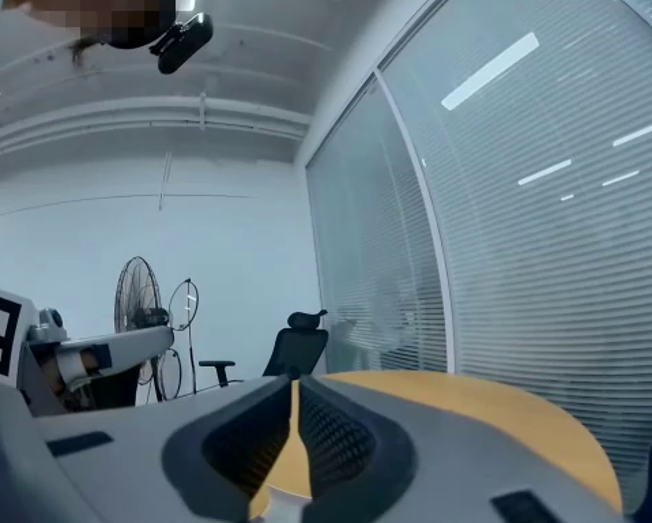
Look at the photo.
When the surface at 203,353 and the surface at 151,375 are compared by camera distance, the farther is the surface at 203,353.
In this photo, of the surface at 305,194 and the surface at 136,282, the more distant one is the surface at 305,194.
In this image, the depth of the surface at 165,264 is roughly 1.38 m.
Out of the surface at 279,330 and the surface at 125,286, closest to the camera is the surface at 125,286.
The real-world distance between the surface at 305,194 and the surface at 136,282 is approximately 1.58 m.
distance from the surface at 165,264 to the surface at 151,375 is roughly 0.88 m
